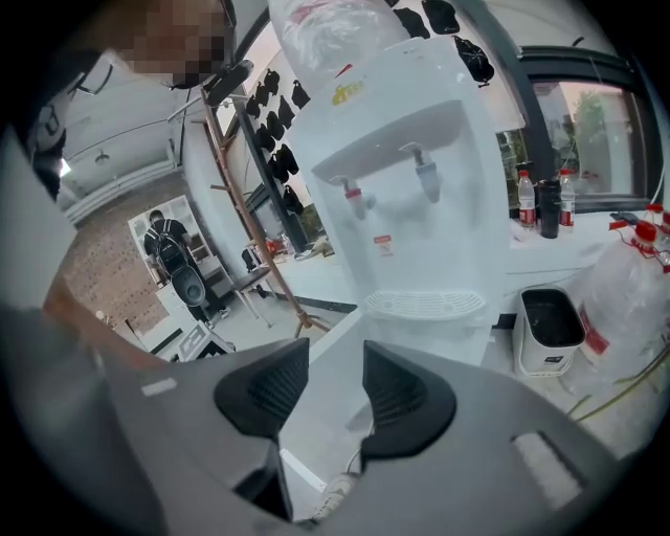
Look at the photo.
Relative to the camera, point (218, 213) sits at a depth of 1632mm.
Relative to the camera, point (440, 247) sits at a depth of 235mm.
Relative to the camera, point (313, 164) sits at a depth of 245mm.
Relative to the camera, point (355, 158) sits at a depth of 213mm.
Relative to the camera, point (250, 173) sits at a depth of 1326mm.
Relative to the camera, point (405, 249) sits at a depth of 273mm.
